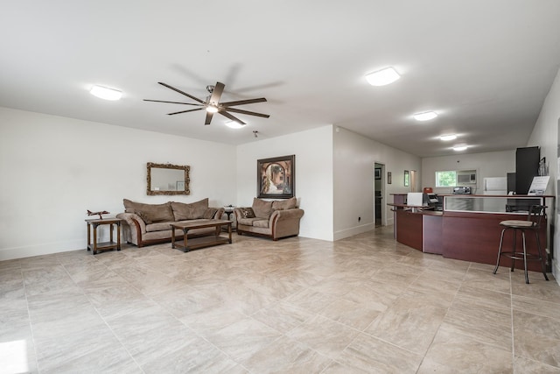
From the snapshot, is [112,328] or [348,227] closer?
[112,328]

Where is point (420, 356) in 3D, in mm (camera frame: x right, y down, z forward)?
(948, 1140, 1717)

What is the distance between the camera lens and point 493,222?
383 centimetres

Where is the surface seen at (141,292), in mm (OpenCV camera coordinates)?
(-1556, 1178, 2854)

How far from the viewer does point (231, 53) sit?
2637 millimetres

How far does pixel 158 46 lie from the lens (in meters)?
2.51

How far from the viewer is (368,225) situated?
707 cm

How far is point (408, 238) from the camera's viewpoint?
512 cm

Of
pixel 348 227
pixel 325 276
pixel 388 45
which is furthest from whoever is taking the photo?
pixel 348 227

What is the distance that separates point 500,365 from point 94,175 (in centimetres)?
659

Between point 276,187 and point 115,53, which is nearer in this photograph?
point 115,53

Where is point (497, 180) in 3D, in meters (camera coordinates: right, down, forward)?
(5.15, -0.15, 6.02)

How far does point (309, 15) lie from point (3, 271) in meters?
5.22

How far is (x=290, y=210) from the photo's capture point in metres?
5.90

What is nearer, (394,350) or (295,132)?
(394,350)

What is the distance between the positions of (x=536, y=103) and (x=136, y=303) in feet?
21.3

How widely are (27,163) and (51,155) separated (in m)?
0.36

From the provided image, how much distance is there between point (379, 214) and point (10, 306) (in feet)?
27.8

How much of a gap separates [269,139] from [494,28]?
528cm

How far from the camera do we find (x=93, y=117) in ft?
16.4

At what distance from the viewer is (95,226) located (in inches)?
182

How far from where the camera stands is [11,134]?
14.6 feet

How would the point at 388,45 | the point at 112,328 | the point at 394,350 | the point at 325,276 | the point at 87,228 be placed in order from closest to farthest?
the point at 394,350 < the point at 112,328 < the point at 388,45 < the point at 325,276 < the point at 87,228
